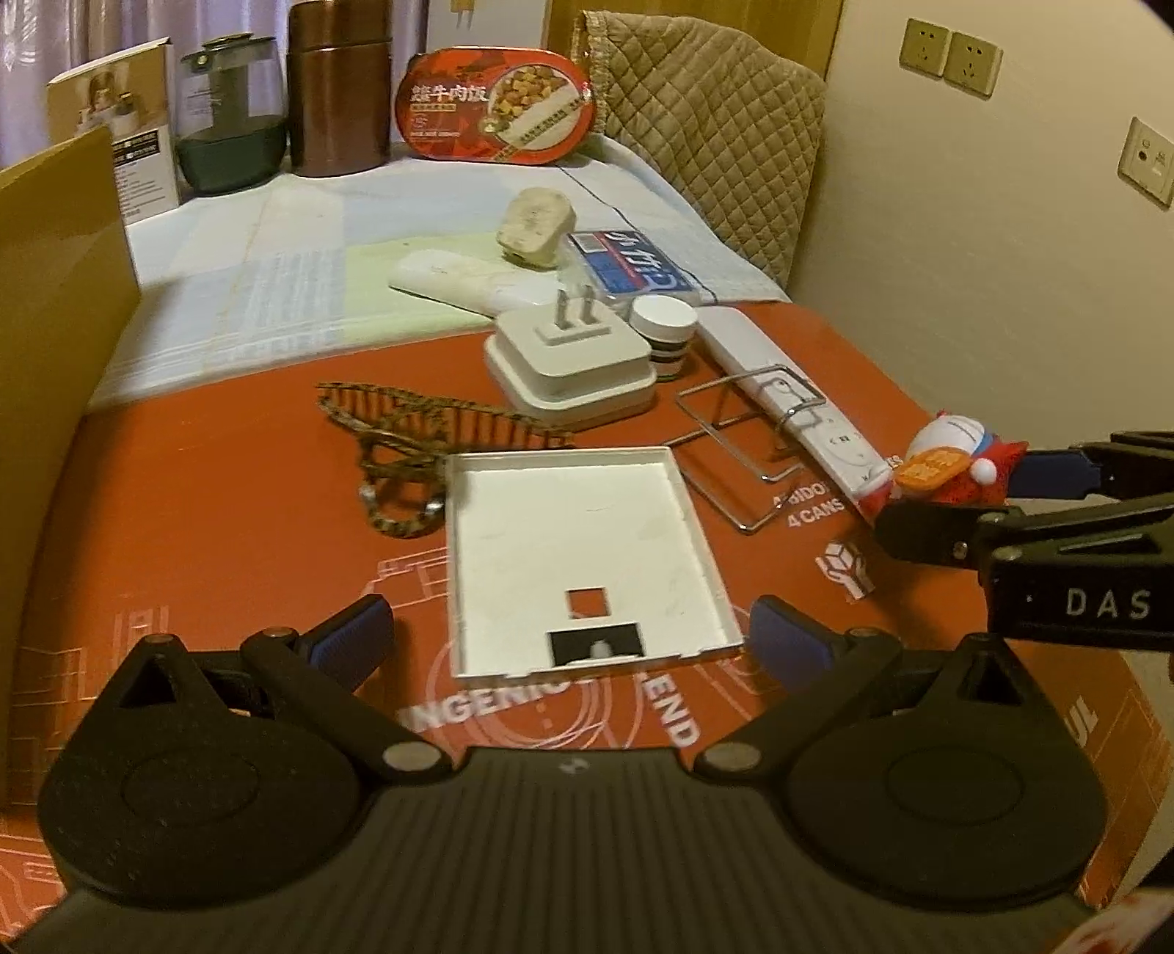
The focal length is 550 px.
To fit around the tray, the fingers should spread 3 in.
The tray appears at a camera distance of 7 in.
